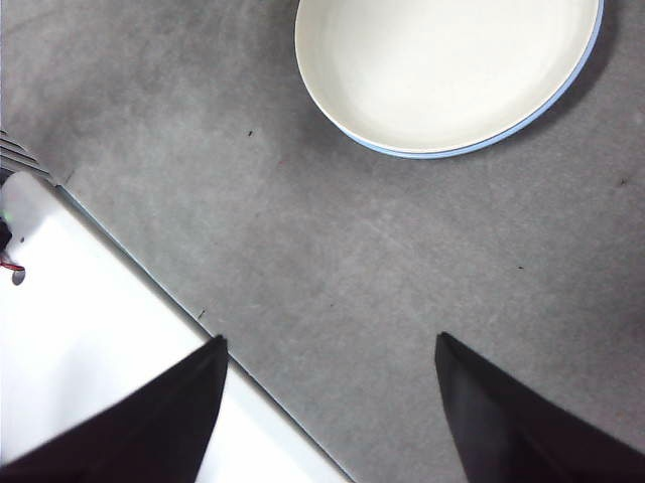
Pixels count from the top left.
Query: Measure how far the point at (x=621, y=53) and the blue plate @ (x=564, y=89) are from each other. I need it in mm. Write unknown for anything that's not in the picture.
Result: 57
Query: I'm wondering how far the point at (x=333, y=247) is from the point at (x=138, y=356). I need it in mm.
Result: 190
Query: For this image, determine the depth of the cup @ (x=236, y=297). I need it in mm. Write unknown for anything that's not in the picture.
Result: unknown
